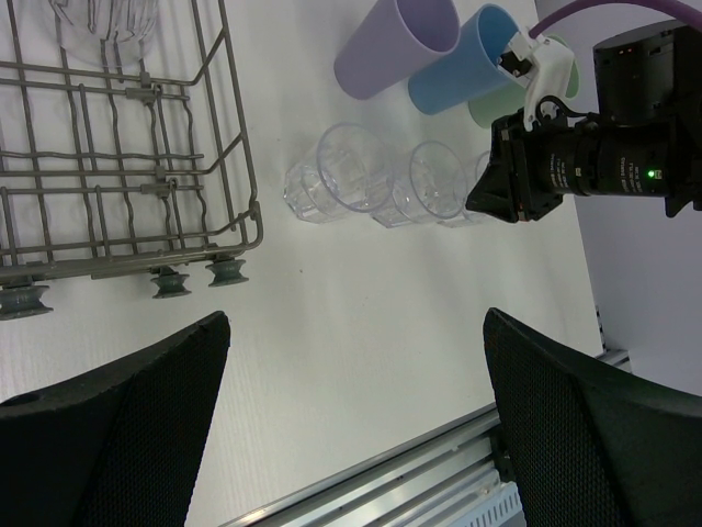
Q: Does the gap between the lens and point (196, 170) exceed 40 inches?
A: no
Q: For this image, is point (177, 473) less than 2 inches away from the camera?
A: no
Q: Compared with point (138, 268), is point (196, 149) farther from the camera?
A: yes
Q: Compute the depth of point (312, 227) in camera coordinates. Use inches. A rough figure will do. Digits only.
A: 18
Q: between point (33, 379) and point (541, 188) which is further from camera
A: point (541, 188)
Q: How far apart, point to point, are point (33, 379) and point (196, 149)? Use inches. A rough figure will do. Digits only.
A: 9
